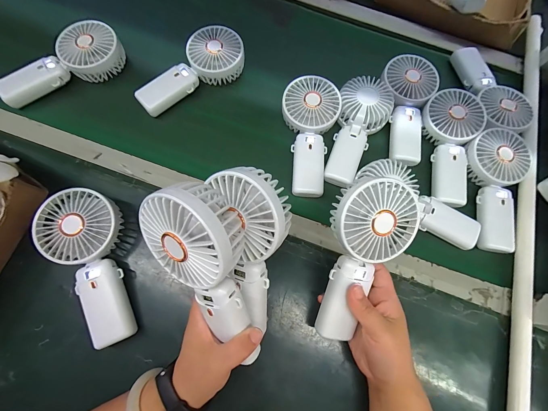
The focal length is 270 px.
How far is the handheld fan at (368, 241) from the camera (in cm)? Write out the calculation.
Opposite edges: (409, 186), (317, 332)
Real size ~ 18.9 cm
Apparent size = sqrt((409 - 317)**2 + (332 - 186)**2) = 173 px
Distance from the camera = focal length * real size / apparent size = 270 * 18.9 / 173 = 29.5 cm
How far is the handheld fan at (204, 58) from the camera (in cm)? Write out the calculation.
Opposite edges: (134, 93), (243, 42)
Real size ~ 19.4 cm
Apparent size = sqrt((243 - 134)**2 + (93 - 42)**2) = 120 px
Distance from the camera = focal length * real size / apparent size = 270 * 19.4 / 120 = 43.6 cm
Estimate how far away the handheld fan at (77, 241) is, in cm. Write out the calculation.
Opposite edges: (54, 193), (135, 333)
Real size ~ 18.8 cm
Apparent size = sqrt((135 - 54)**2 + (333 - 193)**2) = 162 px
Distance from the camera = focal length * real size / apparent size = 270 * 18.8 / 162 = 31.3 cm
